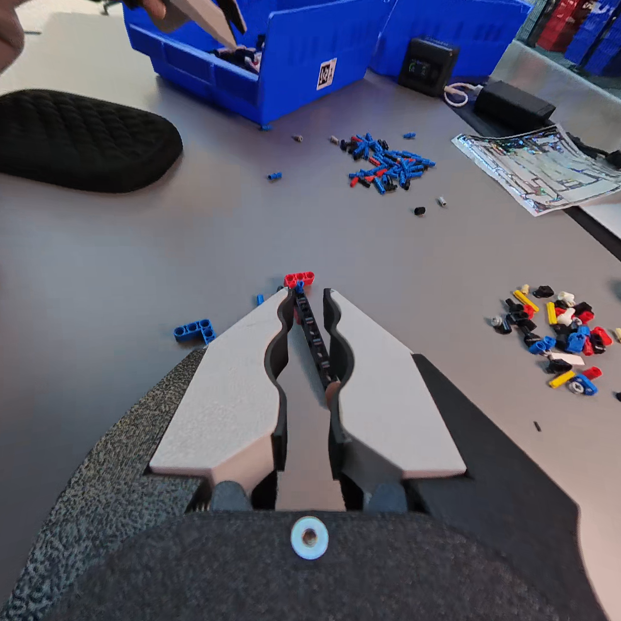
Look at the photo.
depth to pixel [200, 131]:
14.1 inches
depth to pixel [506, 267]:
11.4 inches
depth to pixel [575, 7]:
141.7 inches
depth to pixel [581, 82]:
128.1 inches
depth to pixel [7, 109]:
11.7 inches
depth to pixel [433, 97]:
20.4 inches
